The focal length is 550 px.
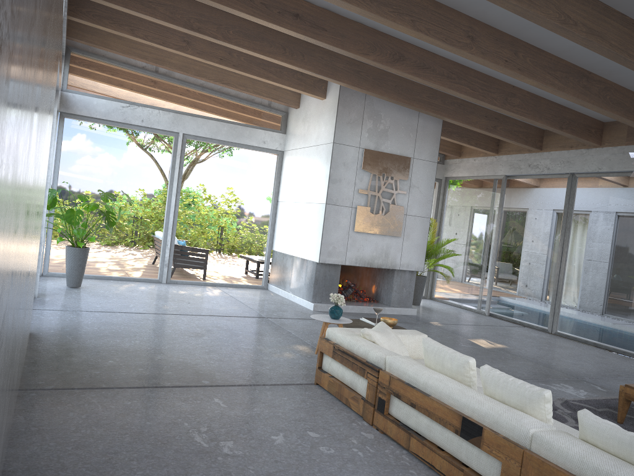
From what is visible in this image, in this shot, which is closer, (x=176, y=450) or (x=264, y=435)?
(x=176, y=450)

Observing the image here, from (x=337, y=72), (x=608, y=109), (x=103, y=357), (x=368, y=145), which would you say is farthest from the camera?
(x=368, y=145)

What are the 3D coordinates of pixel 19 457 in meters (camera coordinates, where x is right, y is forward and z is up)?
(-1.56, 2.88, -1.15)

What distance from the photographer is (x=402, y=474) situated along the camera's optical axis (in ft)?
10.6

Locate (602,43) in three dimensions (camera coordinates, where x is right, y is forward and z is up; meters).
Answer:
(2.69, 5.19, 1.84)

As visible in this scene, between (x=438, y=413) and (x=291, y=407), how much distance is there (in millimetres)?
1260

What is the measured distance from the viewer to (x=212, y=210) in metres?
10.1

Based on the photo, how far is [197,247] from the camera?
32.9ft

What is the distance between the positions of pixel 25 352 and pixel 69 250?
396cm

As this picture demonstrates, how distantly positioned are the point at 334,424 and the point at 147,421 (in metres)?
1.28

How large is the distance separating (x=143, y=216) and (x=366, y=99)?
432cm

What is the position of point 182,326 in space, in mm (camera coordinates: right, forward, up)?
(-1573, 6444, -1043)

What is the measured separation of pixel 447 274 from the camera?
1183 centimetres

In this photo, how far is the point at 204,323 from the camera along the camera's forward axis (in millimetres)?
6758

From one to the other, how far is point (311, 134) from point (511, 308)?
490 centimetres

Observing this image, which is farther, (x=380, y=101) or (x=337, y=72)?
(x=380, y=101)

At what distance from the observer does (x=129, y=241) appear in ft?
31.2

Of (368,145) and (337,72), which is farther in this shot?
(368,145)

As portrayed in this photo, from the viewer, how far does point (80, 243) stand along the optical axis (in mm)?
7927

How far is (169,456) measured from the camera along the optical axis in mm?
3100

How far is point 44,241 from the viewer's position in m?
8.91

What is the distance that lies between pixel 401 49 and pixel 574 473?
223 inches

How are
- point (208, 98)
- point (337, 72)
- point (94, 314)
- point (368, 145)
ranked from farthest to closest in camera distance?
point (208, 98)
point (368, 145)
point (337, 72)
point (94, 314)
